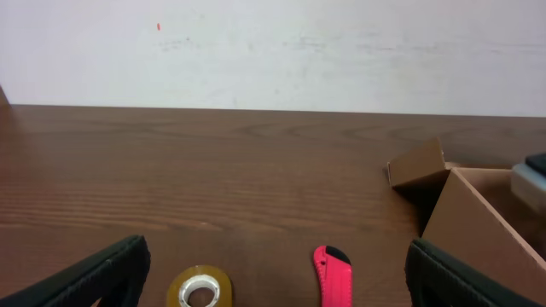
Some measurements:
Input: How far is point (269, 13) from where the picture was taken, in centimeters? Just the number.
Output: 49.4
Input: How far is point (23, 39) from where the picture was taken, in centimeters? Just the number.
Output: 51.5
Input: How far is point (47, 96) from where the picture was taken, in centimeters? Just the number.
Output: 57.8
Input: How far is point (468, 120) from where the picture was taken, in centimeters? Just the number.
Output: 60.2
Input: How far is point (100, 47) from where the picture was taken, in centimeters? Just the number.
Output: 52.3
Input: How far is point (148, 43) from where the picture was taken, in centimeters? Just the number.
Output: 52.0
